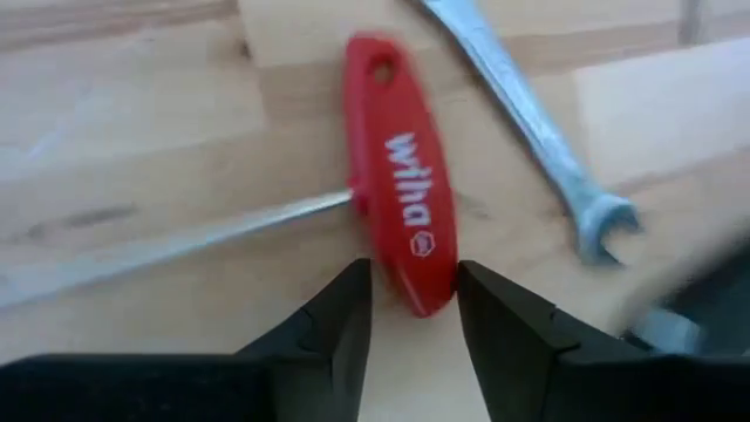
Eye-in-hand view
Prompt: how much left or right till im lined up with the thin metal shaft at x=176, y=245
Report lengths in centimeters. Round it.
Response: Left 6 centimeters

